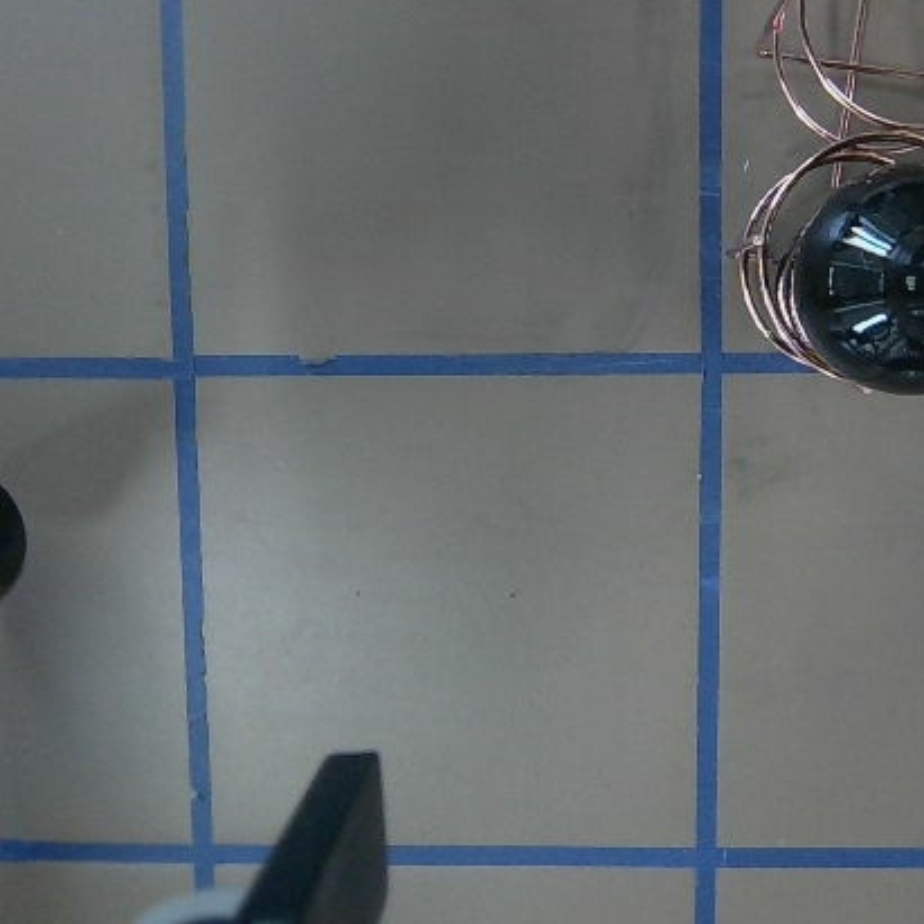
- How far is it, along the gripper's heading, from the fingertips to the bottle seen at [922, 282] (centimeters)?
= 12.0
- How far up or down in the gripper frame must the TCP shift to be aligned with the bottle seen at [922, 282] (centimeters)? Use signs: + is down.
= -7.2
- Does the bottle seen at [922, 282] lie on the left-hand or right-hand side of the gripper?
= right
